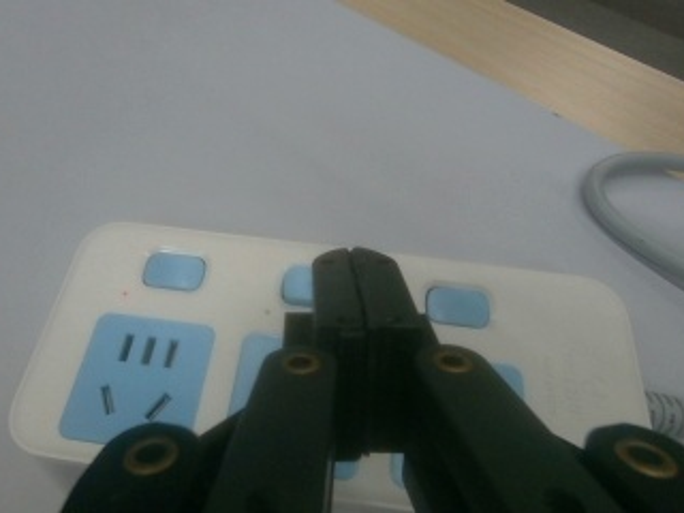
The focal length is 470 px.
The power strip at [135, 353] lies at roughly 12.3 cm from the camera.
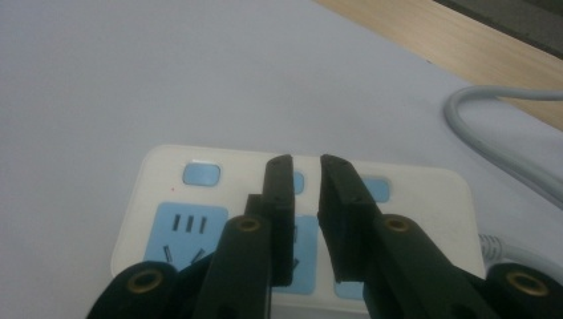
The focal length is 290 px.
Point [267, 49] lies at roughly 21.8 cm from the camera.
